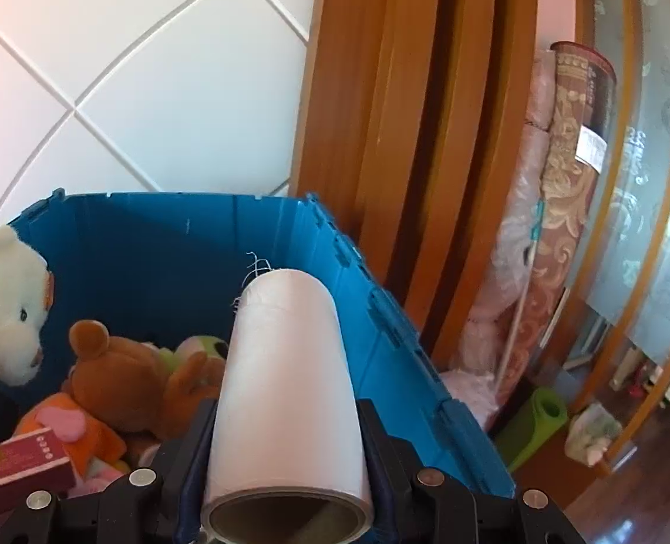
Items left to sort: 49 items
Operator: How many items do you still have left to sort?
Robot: I have 49 items left to sort.
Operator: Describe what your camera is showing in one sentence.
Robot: My gripper is holding a white roll over a blue plastic bin with plush toys in it, next to a white tiled wall and some wooden slats, with a rolled-up patterned rug standing in the background.
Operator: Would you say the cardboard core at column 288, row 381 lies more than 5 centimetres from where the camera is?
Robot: yep
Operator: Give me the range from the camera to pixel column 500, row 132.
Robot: ~67.6 centimetres
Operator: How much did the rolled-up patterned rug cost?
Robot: I can't tell from the photo.
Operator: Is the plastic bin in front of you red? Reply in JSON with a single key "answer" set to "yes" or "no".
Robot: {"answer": "no"}
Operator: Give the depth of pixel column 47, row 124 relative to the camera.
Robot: ~48.3 centimetres
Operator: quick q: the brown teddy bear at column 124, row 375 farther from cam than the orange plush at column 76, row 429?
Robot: yep
